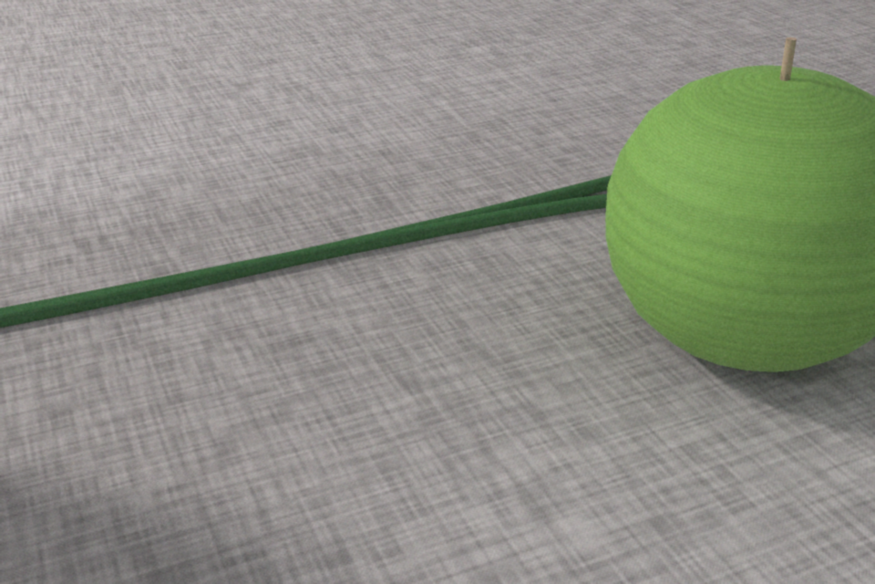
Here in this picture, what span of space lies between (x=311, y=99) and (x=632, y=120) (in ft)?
0.46

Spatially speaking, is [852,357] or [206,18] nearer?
[852,357]

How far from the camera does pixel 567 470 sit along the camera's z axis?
25.6 centimetres

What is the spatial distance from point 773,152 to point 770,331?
4.3cm

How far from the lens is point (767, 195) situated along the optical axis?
24.4 cm

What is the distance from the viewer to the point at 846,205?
0.798 ft

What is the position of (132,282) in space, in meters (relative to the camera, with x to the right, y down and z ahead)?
(-0.093, -0.003, 0.327)

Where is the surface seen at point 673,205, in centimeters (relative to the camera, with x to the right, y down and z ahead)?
(5.6, -2.1, 25.6)

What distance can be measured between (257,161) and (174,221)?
0.05 meters

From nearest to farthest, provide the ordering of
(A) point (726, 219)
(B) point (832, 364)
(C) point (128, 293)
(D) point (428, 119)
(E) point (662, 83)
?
(A) point (726, 219) → (B) point (832, 364) → (C) point (128, 293) → (D) point (428, 119) → (E) point (662, 83)

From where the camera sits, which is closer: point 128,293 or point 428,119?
point 128,293

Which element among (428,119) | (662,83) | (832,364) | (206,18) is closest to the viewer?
(832,364)

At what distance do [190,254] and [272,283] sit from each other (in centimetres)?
3.6

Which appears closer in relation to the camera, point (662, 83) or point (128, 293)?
point (128, 293)

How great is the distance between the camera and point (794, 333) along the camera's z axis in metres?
0.26

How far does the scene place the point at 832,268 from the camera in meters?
0.24

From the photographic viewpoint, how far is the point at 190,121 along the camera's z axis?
0.45 meters

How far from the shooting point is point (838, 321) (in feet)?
0.83

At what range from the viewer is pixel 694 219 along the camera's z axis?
0.25 m

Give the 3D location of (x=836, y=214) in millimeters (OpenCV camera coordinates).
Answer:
(91, -17, 243)

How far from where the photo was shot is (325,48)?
0.53 metres

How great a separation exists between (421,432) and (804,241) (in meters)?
0.10

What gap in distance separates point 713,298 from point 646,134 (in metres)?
0.05
